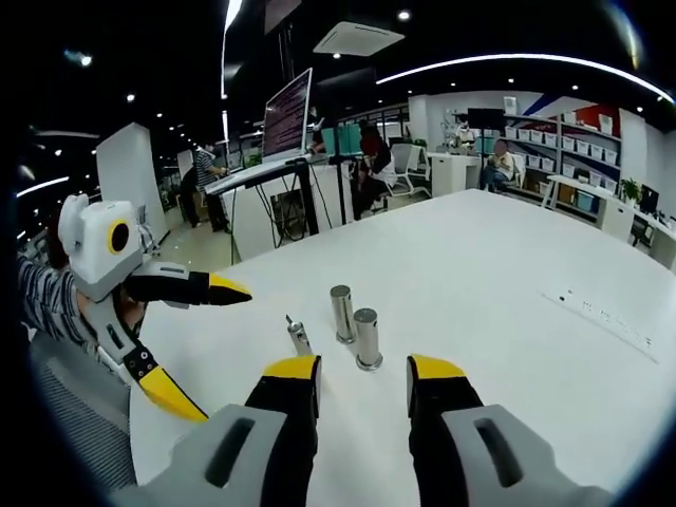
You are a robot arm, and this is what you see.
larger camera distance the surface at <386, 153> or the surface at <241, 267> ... the surface at <386, 153>
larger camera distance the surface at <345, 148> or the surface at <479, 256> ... the surface at <345, 148>
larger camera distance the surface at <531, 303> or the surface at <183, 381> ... the surface at <531, 303>
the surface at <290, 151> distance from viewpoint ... 0.52 m
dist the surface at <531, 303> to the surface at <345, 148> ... 1.69 m
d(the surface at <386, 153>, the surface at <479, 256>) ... 2.19 m
